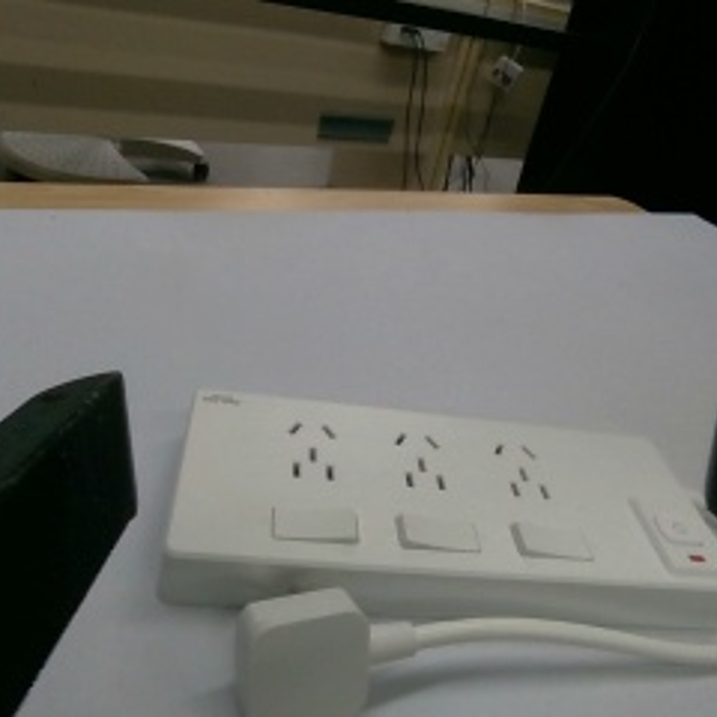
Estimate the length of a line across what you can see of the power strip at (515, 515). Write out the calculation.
Physical size ≈ 20.9 cm
Opposite edges: (173, 496), (707, 527)
Size in the image = √((707 - 173)² + (527 - 496)²) = 535 px
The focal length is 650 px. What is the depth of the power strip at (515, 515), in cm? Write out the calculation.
Depth = focal length · physical size / size in the image = 650 · 20.9 / 535 = 25.4 cm
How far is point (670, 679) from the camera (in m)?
0.226
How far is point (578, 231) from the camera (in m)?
0.617
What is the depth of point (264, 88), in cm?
160.4
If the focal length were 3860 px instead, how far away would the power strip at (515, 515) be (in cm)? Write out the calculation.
Depth = focal length · physical size / size in the image = 3860 · 20.9 / 535 = 150.8 cm
